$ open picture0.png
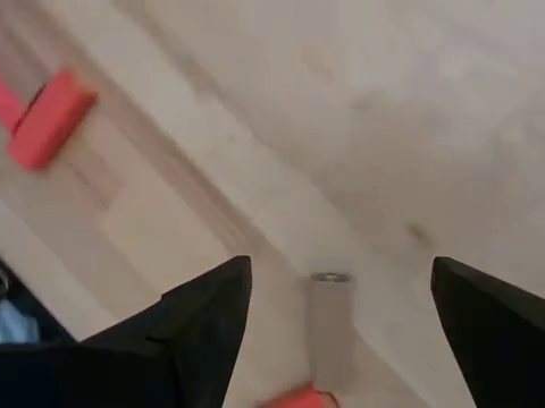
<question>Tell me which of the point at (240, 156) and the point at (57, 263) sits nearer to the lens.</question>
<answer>the point at (240, 156)</answer>
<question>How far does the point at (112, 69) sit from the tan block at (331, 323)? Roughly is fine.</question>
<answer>224 mm</answer>
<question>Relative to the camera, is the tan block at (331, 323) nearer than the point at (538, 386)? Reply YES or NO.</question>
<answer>NO</answer>
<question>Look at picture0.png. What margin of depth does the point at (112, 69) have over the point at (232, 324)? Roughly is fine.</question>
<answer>171 mm</answer>
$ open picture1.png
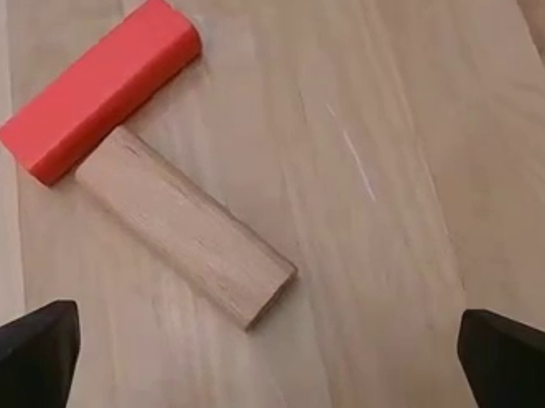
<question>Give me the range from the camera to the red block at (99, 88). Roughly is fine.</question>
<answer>186 mm</answer>
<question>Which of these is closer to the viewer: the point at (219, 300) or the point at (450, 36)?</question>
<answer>the point at (219, 300)</answer>
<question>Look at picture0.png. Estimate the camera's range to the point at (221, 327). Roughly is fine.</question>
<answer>79 mm</answer>
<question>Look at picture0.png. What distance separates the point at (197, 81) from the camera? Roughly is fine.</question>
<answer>238 mm</answer>
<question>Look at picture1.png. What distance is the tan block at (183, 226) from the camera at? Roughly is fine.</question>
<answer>172 mm</answer>
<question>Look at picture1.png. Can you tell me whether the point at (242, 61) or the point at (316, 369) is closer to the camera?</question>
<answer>the point at (316, 369)</answer>
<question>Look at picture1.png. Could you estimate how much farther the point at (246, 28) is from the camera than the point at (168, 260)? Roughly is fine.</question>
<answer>32 mm</answer>
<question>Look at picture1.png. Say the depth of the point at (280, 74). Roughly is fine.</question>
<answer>199 mm</answer>
